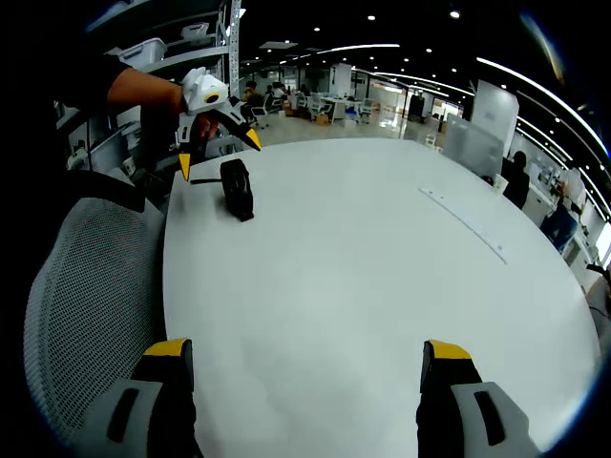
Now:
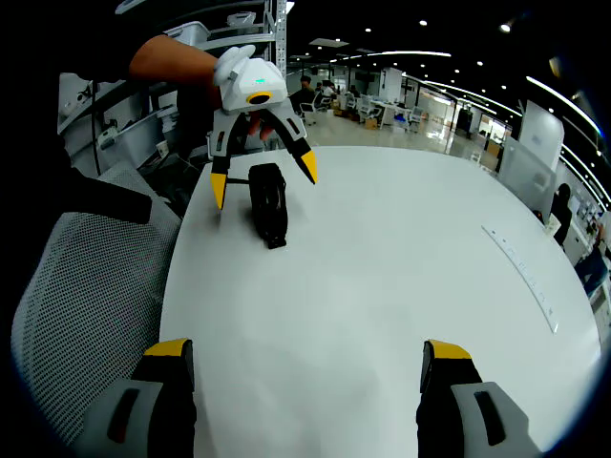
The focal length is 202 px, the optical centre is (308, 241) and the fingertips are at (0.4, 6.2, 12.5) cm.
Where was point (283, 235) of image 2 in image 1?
[251, 211]
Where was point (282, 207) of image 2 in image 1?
[248, 191]
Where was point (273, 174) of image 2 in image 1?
[239, 166]
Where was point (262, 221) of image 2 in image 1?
[233, 203]
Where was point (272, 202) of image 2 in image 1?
[240, 186]
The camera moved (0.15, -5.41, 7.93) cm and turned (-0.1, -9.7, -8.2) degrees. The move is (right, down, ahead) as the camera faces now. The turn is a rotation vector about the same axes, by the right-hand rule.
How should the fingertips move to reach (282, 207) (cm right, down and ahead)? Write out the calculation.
Same point in image 1: (248, 191)
Lens distortion: too large to triangulate
Depth ~ 26.3 cm
Right of the camera = (x - centre x) * depth / focal length = (282 - 308) * 26.3 / 202 = -3.4 cm
Down from the camera = (y - centre y) * depth / focal length = (207 - 241) * 26.3 / 202 = -4.4 cm
From the fingertips = (right, down, depth) - fingertips = (-3.4, -4.4, 26.3) - (0.4, 6.2, 12.5) = (-3.8, -10.6, 13.8) cm
Would the fingertips close on that exact spot? no
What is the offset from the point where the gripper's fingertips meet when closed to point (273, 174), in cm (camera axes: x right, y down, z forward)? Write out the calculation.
Same point in image 1: (239, 166)
Lens distortion: too large to triangulate
Depth ~ 26.4 cm
Right of the camera ~ -4.8 cm
Down from the camera ~ -9.3 cm
From the fingertips = (right, down, depth) - fingertips = (-4.8, -9.3, 26.4) - (0.4, 6.2, 12.5) = (-5.2, -15.5, 13.9) cm
Would the fingertips close on that exact spot? no
